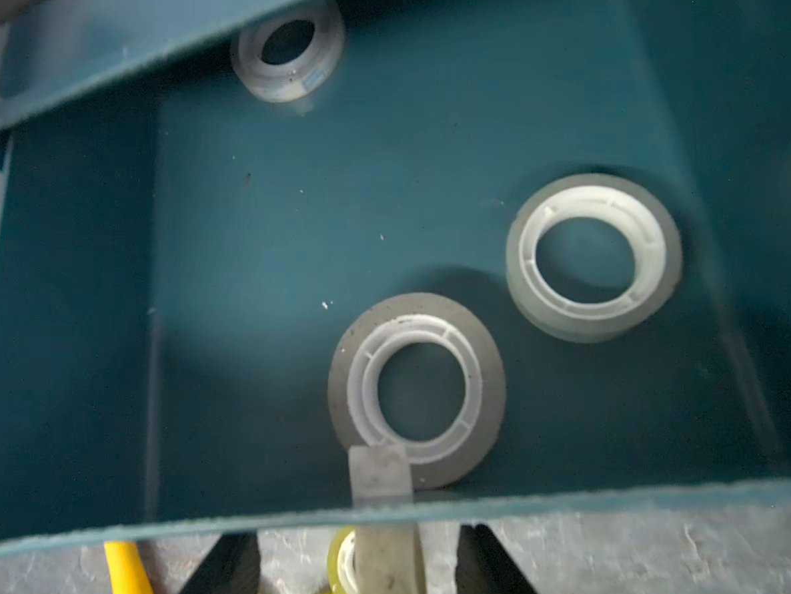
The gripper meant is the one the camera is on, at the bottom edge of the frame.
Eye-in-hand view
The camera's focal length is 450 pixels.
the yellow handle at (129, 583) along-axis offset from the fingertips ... 4.6 in
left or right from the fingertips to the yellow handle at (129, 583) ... left
